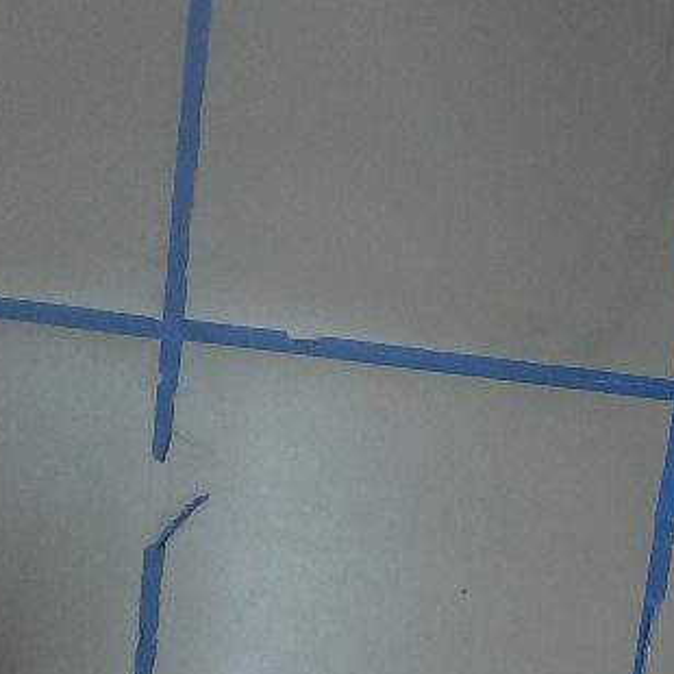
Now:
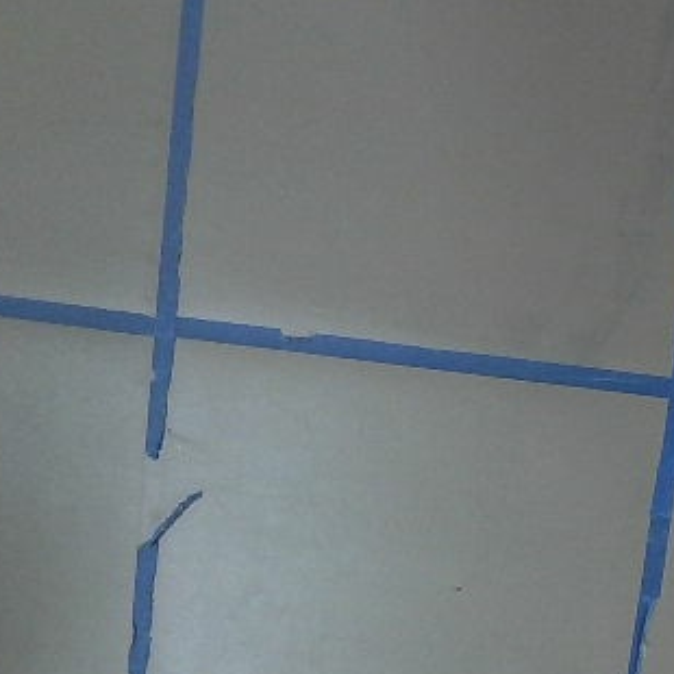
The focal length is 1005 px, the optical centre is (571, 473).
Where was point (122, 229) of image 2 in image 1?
[129, 232]
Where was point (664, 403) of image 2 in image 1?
[668, 405]
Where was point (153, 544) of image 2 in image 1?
[160, 546]
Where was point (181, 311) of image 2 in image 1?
[187, 314]
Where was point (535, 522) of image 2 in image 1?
[540, 525]
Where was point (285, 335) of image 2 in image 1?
[291, 338]
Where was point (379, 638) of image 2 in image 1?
[384, 640]
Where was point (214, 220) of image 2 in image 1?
[220, 223]
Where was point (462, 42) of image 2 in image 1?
[467, 46]
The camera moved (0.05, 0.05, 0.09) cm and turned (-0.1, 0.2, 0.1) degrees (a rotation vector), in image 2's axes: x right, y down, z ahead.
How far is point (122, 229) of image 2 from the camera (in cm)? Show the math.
Same point in image 1: (129, 232)
Lens distortion: small
With the camera's turn undone = (129, 232) rotated by (0.1, -0.2, -0.1) degrees = (124, 231)
Shift in x = 124 - 122 = 2 px, too small to triangulate
Depth ≈ 47.3 cm
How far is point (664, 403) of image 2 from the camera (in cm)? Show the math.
Same point in image 1: (668, 405)
Lens distortion: small
With the camera's turn undone = (668, 405) rotated by (0.1, -0.2, -0.1) degrees = (664, 403)
Shift in x = 664 - 664 = 0 px, too small to triangulate
Depth ≈ 48.1 cm
